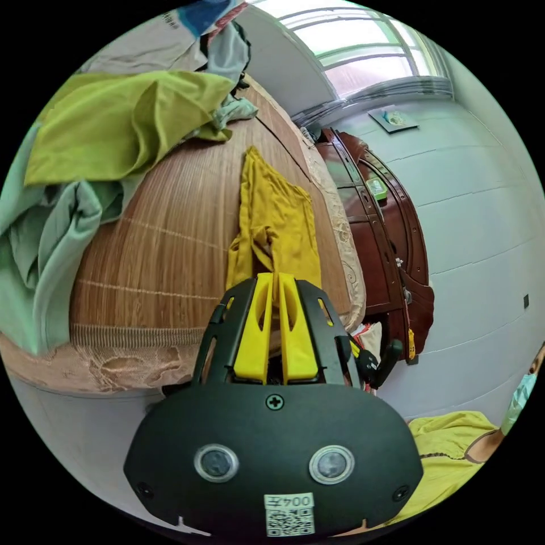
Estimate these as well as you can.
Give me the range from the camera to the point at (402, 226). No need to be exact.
110 cm
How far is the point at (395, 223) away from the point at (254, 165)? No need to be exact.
137 cm
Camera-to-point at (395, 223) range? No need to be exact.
114 cm
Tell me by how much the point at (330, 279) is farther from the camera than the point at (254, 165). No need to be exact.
33 cm
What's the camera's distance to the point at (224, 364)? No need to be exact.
6 cm
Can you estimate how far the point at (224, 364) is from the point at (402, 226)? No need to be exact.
162 cm
